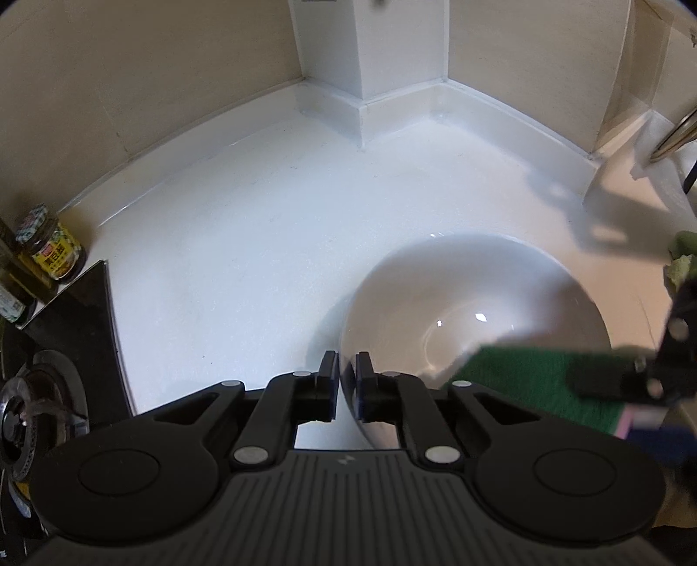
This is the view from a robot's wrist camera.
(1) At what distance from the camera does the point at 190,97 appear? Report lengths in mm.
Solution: 351 mm.
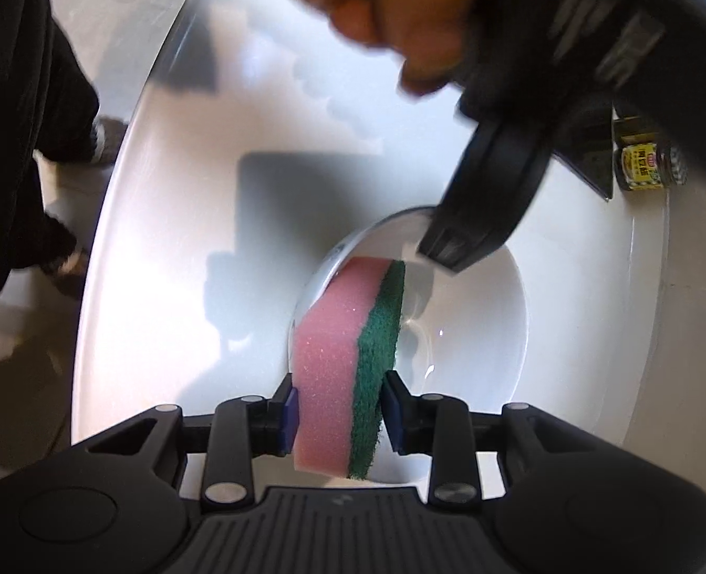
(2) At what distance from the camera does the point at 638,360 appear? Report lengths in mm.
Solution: 432 mm.
